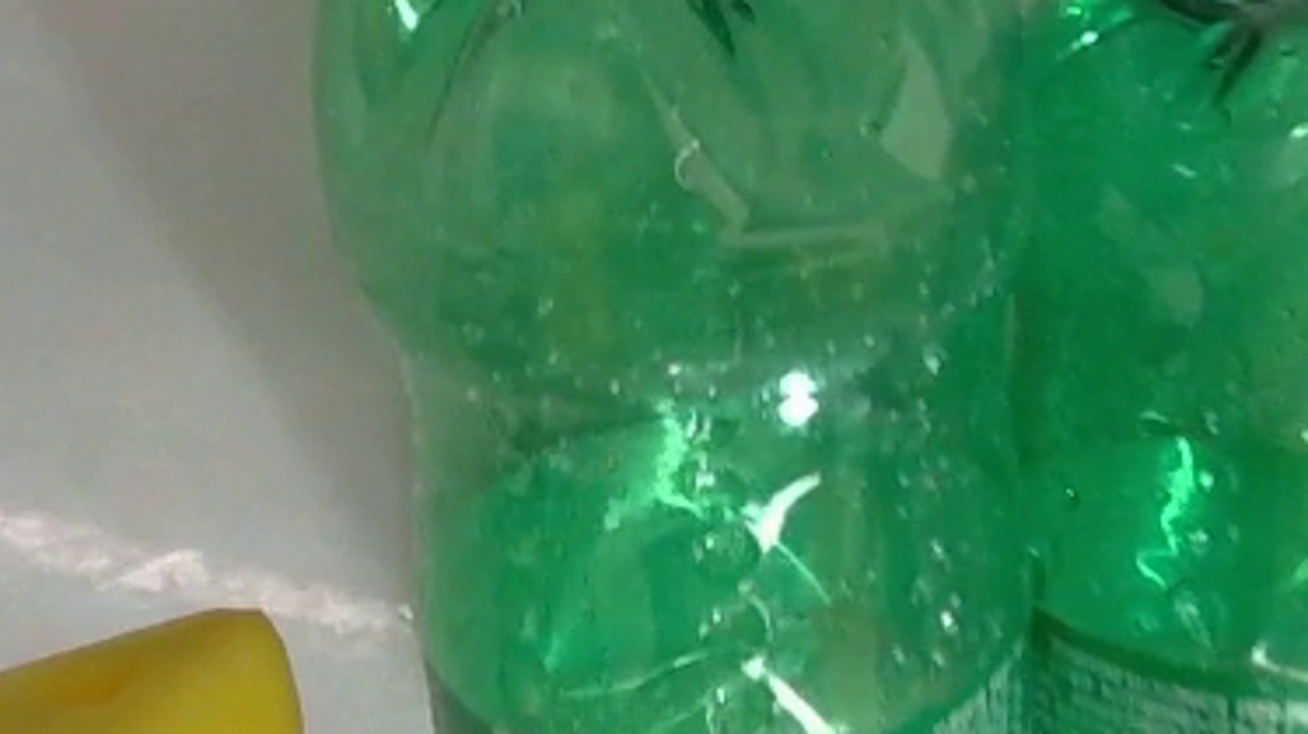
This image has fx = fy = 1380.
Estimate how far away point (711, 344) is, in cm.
10.5
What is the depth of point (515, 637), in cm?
11.3
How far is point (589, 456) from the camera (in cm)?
10.7
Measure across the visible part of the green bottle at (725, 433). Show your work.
True size ≈ 5.4 cm
Edge pixels: (418, 443), (1012, 425)
Size in pixels = √((1012 - 418)² + (443 - 425)²) = 594 px
